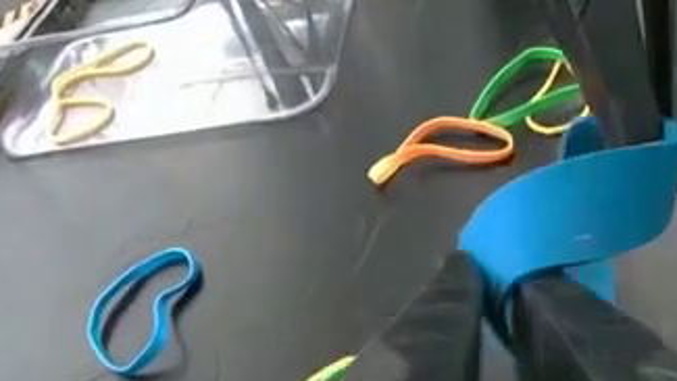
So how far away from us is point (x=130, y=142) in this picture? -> Approx. 432 millimeters.
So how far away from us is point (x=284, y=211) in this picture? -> Approx. 348 millimeters.
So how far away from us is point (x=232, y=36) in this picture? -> Approx. 391 millimeters.
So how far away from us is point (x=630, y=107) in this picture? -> Approx. 117 millimeters.
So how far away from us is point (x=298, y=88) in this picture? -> Approx. 410 millimeters.
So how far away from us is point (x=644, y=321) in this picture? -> Approx. 244 millimeters.
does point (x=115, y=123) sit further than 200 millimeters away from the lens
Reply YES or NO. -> YES.
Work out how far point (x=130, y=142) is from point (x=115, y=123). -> Approx. 24 millimeters.
